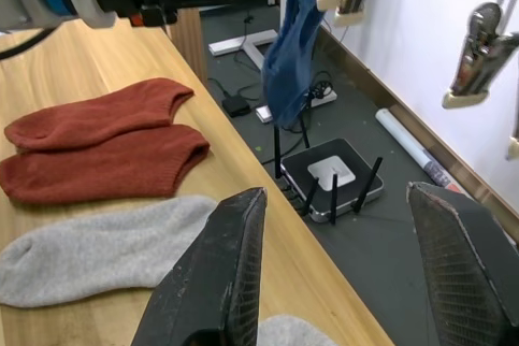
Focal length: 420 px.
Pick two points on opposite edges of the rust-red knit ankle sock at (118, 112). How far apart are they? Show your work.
Actual size: about 19.0 cm
Edges: (12, 141), (193, 93)
Apparent size = sqrt((193 - 12)^2 + (141 - 93)^2) = 187 px
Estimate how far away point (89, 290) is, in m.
0.317
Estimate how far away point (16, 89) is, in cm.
50.5
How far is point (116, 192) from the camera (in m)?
0.388
